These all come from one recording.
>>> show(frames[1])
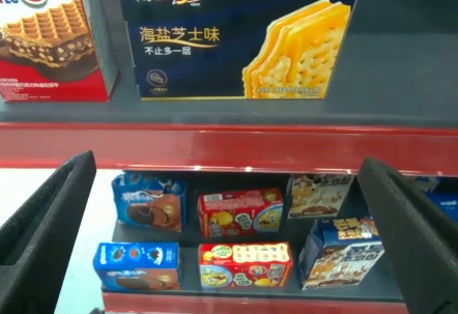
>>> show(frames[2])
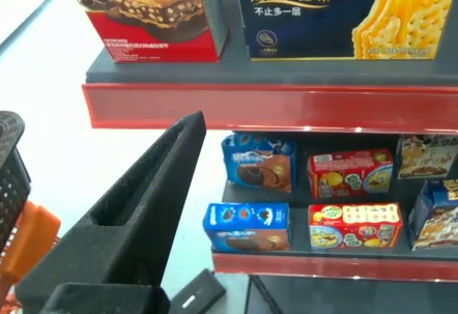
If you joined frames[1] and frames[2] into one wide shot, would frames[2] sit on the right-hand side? no
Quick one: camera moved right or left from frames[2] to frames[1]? right
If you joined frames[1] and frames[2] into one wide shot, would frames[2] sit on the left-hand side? yes
